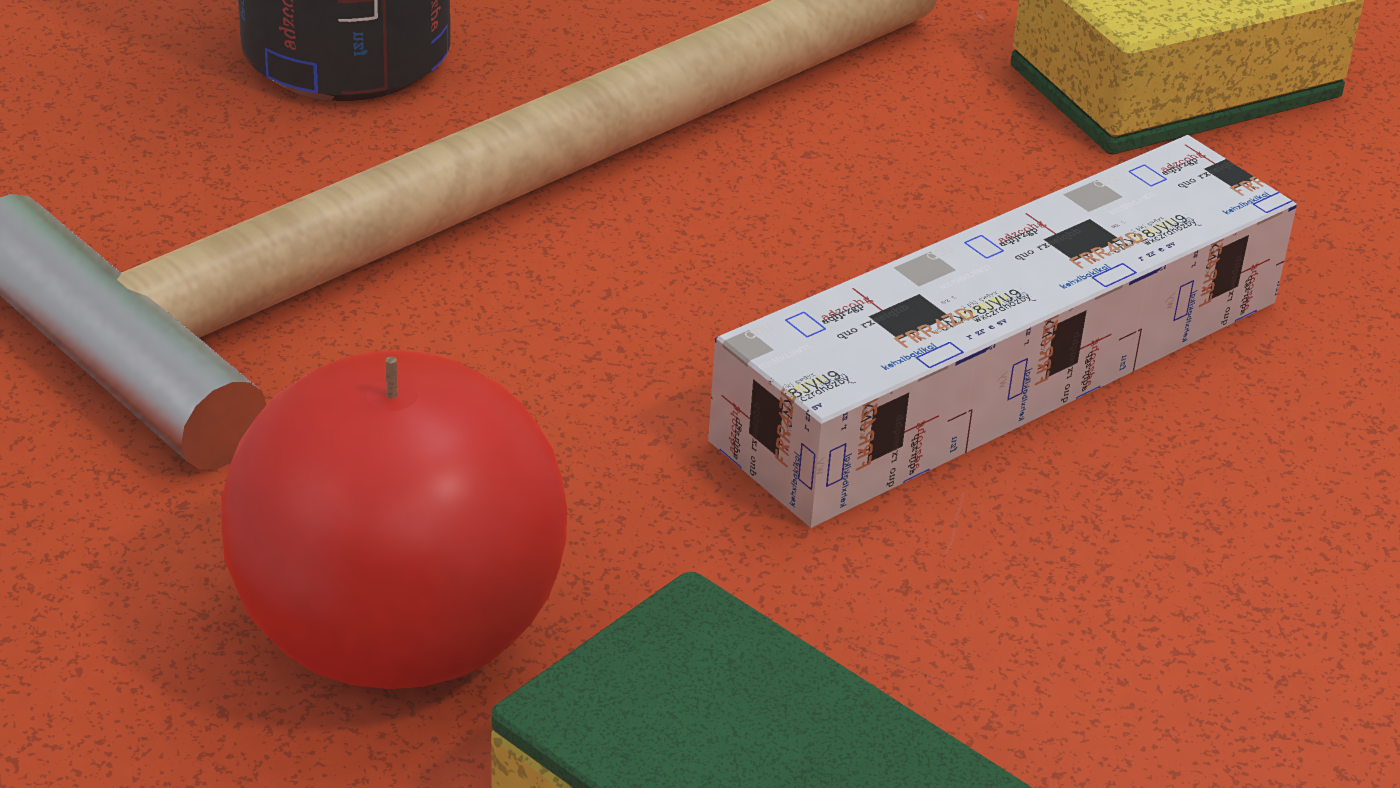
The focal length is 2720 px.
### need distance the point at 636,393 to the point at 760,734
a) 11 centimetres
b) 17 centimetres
b) 17 centimetres

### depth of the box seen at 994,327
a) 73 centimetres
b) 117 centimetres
a) 73 centimetres

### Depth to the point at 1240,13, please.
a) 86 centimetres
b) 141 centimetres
a) 86 centimetres

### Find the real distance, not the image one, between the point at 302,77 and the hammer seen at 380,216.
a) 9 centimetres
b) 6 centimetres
a) 9 centimetres

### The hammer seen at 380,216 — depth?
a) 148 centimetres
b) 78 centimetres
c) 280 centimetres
b) 78 centimetres

